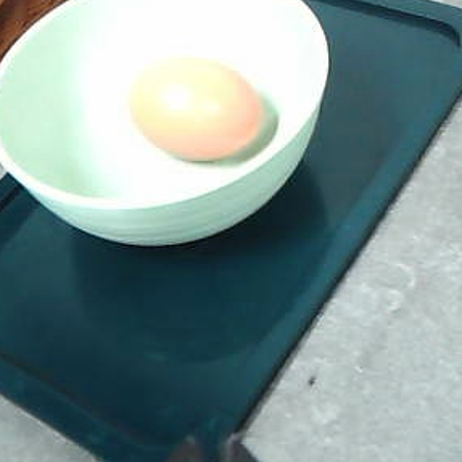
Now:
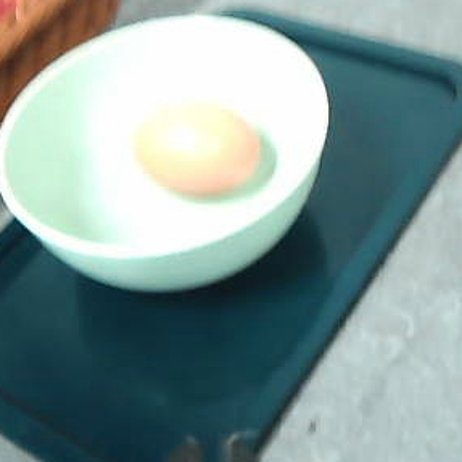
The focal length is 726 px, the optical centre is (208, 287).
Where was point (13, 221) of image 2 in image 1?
[5, 176]
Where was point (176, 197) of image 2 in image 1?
[172, 150]
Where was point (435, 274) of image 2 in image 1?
[436, 225]
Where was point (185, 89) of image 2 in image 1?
[180, 39]
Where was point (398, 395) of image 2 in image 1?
[398, 347]
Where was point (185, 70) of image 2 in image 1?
[180, 18]
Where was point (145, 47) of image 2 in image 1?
out of view
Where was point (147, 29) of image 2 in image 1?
out of view
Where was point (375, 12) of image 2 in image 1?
out of view
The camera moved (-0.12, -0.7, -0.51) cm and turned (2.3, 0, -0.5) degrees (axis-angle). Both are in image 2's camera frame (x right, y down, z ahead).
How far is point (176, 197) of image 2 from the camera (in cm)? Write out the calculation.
Match in image 1: (172, 150)
Lens distortion: small
Corrected for the turn = (172, 150) rotated by (-2.3, 0, 0.5) degrees = (173, 180)
Disparity in y = 180 - 197 = -17 px
Pixels from centre = 180 - 287 = -107 px
Depth = (focal length × move down - pixels from centre × move ahead) / disparity = (726 × (-0.7) - (-107) × (-0.51)) / (-17) = (-508.2 - 54.57) / (-17) = -562.77 / (-17) = 33.1 cm
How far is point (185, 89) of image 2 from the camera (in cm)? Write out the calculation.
Match in image 1: (180, 39)
Lens distortion: small
Corrected for the turn = (180, 39) rotated by (-2.3, 0, 0.5) degrees = (182, 71)
Disparity in y = 71 - 89 = -18 px
Pixels from centre = 71 - 287 = -216 px
Depth = (focal length × move down - pixels from centre × move ahead) / disparity = (726 × (-0.7) - (-216) × (-0.51)) / (-18) = (-508.2 - 110.16) / (-18) = -618.36 / (-18) = 34.4 cm
